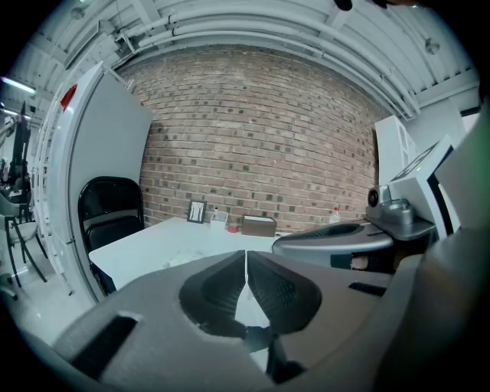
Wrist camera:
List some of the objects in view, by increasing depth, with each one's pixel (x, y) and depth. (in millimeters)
1. clear bottle: [334, 218], 640 mm
2. brown box: [251, 225], 647 mm
3. white container: [219, 219], 732 mm
4. black picture frame: [197, 209], 736 mm

